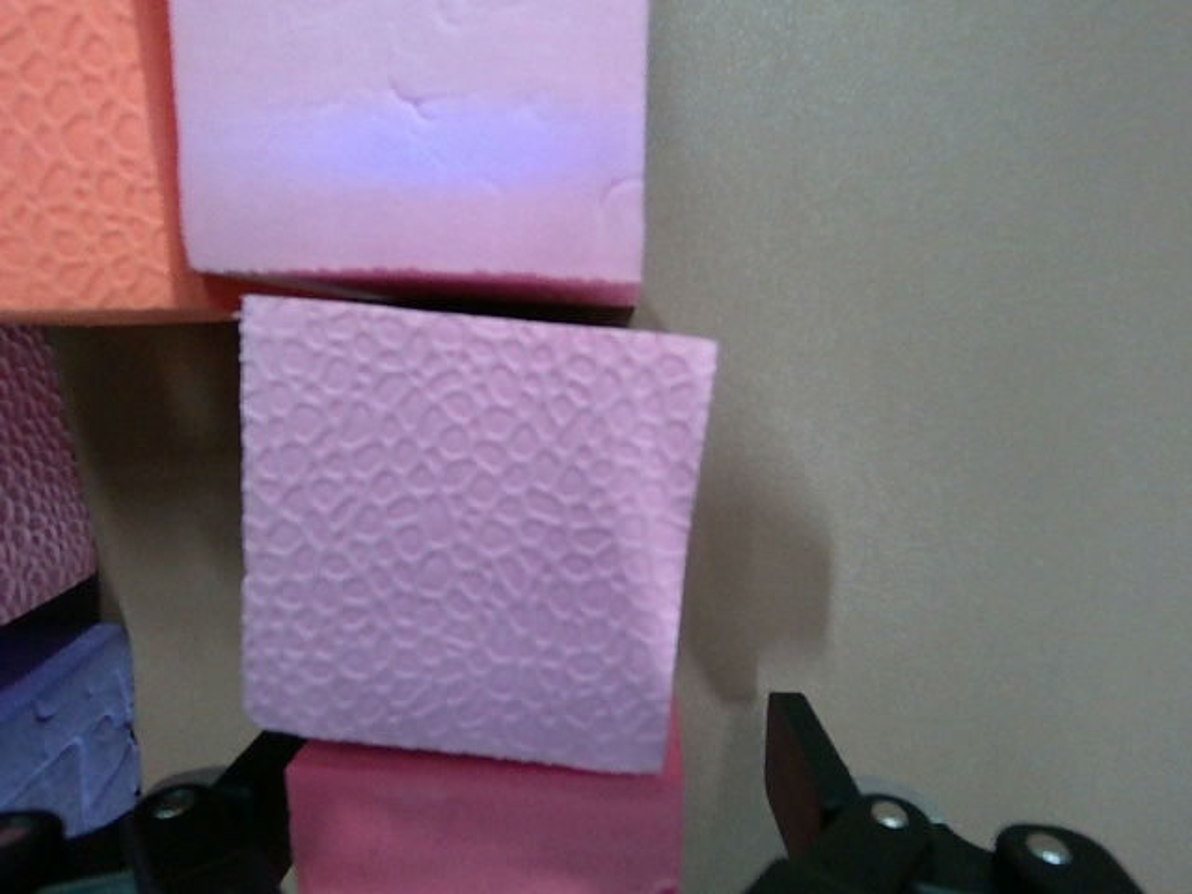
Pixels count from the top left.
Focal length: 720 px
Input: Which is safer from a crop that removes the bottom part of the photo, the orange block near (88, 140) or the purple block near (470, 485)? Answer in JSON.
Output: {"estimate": "the orange block"}
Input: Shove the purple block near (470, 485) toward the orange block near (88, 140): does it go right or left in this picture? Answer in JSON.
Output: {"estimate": "left"}
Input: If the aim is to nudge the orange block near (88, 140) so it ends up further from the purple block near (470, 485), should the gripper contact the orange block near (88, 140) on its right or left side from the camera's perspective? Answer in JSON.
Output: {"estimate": "right"}
